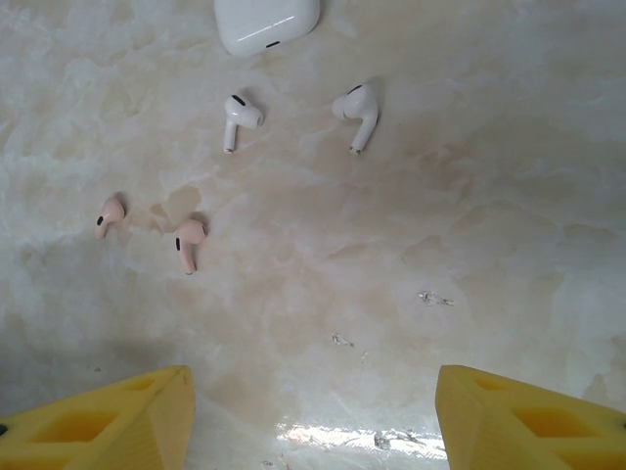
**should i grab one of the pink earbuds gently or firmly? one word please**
gently

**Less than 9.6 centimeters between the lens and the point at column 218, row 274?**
no

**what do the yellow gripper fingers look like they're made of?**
plastic, maybe 3d printed

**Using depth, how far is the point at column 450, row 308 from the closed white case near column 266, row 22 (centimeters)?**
Roughly 17.4 centimeters.

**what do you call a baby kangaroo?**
a joey

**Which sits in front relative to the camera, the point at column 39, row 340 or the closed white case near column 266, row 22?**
The closed white case near column 266, row 22 sits closer.

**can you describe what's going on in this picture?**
two white earbuds and two smaller-looking pink ones are lying on a shiny, marble-patterned surface. part of a rounded white case shows at the top edge. two yellow gripper fingers poke in from the bottom corners.

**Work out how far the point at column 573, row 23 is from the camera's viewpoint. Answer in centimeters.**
Around 16.7 centimeters.

